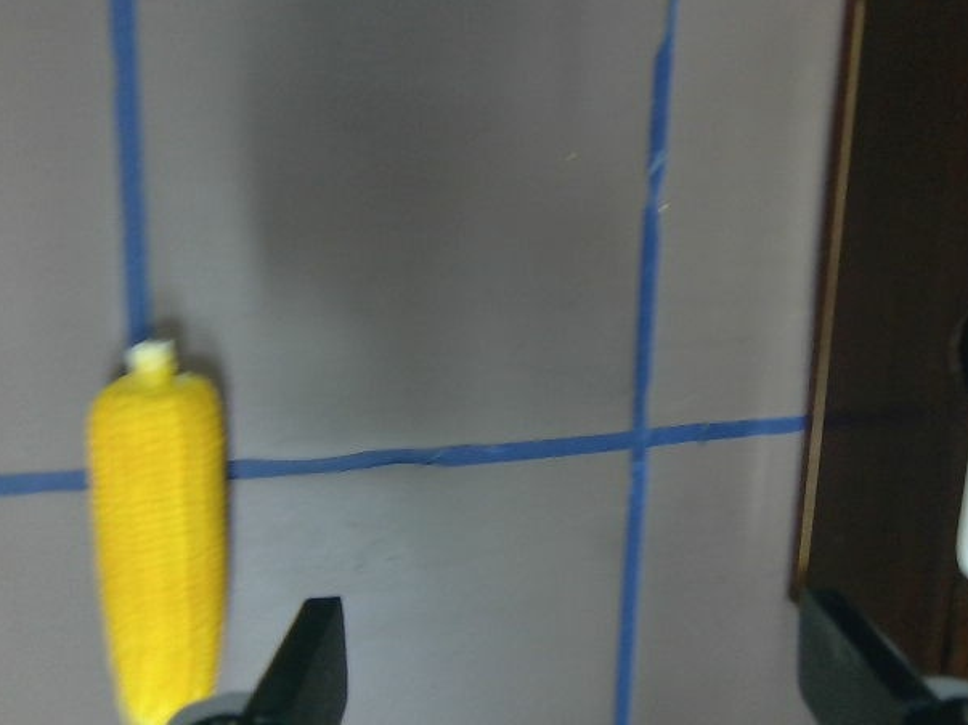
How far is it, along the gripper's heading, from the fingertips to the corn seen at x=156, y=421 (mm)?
134 mm

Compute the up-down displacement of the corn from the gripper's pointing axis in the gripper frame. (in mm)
Up: 11 mm

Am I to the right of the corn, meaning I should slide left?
Yes

